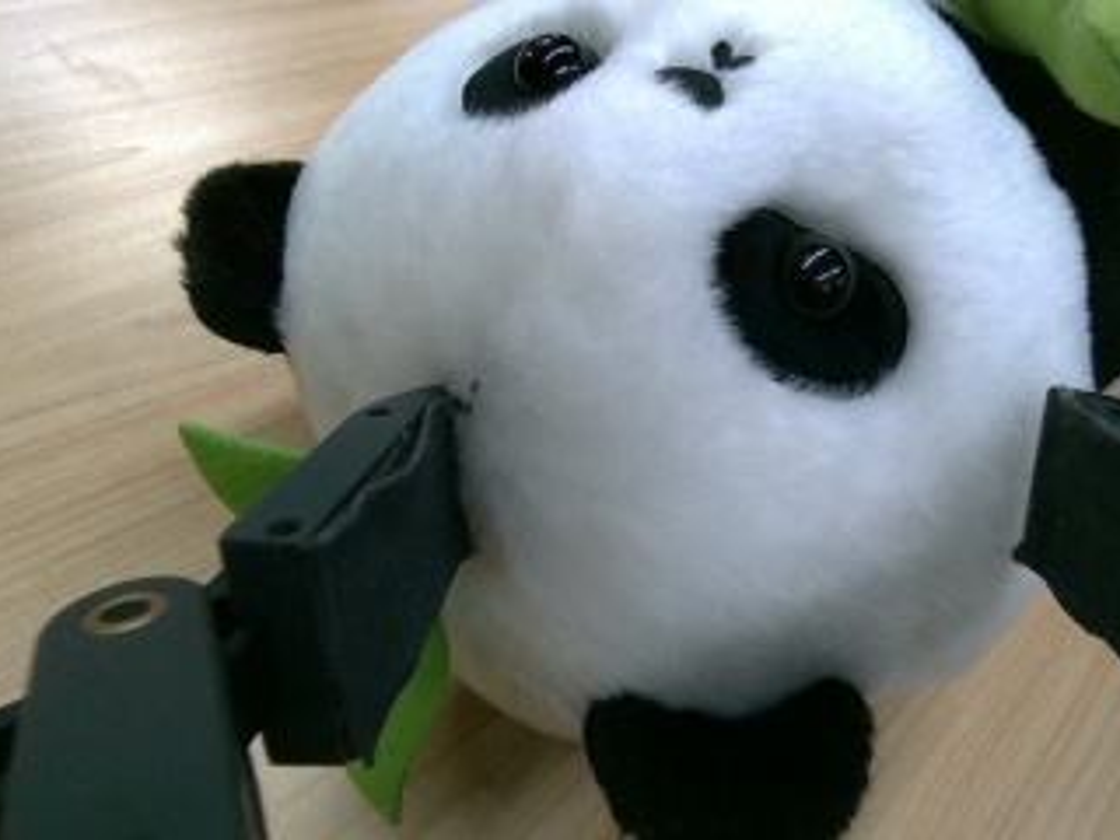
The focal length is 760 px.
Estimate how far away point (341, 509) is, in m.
0.070
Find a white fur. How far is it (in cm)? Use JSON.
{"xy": [747, 533], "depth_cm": 9.8}
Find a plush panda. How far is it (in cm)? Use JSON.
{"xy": [754, 232], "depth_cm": 9.8}
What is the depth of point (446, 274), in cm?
10.8
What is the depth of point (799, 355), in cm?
9.9
